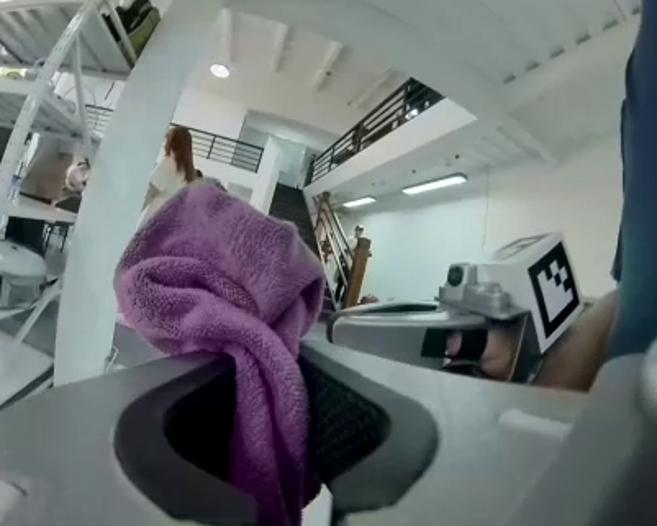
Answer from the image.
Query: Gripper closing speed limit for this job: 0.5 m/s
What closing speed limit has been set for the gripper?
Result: The gripper's closing speed limit is set to 0.5 m/s.
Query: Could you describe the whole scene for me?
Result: A purple cloth is held up close to the camera by a grey gripper, and a second device with a small camera and a black-and-white square marker is on the right. Behind them is a large white room with a staircase, upper-level railings and ceiling lights. A person with long reddish hair stands in the background, and metal shelving is on the left.
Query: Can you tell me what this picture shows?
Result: A gripper holds a purple cloth in a bright white indoor space, with another device carrying a black-and-white marker nearby.
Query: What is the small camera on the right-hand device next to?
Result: A black-and-white square marker
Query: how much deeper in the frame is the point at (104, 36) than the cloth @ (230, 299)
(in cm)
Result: approximately 42.8 centimetres
